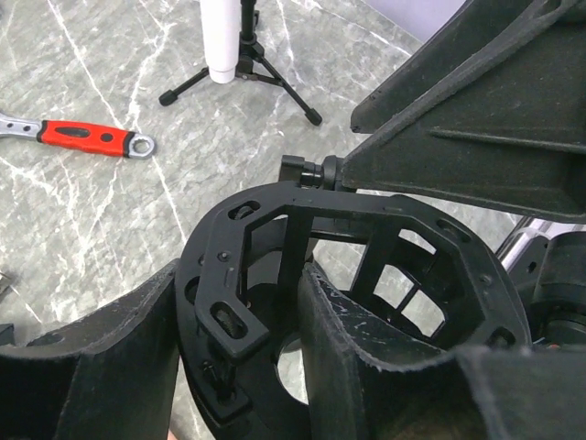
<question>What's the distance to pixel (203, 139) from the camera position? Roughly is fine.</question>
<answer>47 centimeters</answer>
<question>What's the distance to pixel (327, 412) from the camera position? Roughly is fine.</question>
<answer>9 centimeters</answer>
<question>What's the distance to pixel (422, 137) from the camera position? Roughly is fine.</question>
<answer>14 centimeters</answer>
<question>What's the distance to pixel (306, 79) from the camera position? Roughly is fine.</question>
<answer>53 centimeters</answer>
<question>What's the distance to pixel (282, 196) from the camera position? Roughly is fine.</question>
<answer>13 centimeters</answer>
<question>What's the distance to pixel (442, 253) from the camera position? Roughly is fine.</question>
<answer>13 centimeters</answer>
